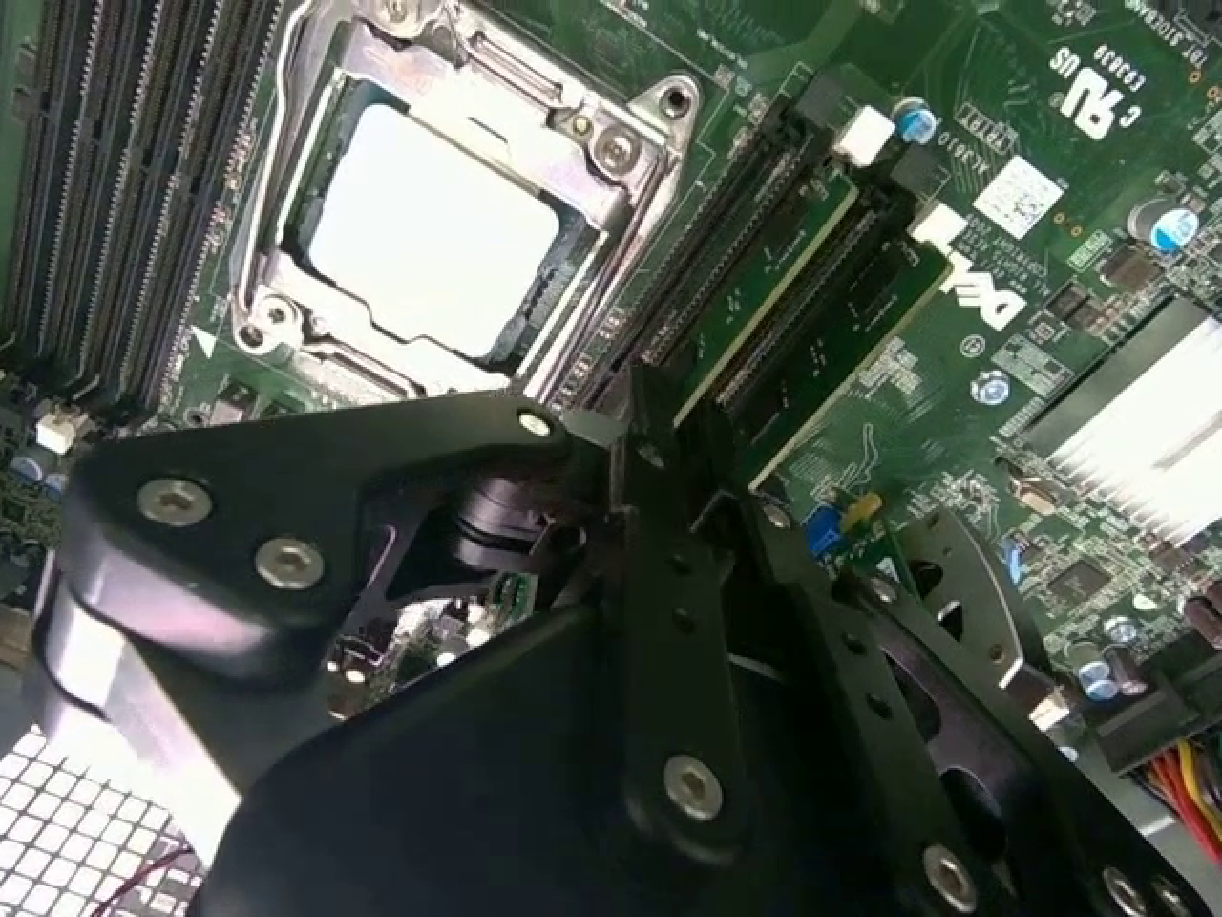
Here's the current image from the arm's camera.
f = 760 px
<question>Would you mind estimating how wide the processor lid seen at 434,230 is in centimetres? Roughly is fine.</question>
<answer>4 cm</answer>
<question>Tell me the distance between the camera and the processor lid seen at 434,230. Answer in centimetres. Roughly is fine.</question>
<answer>15 cm</answer>
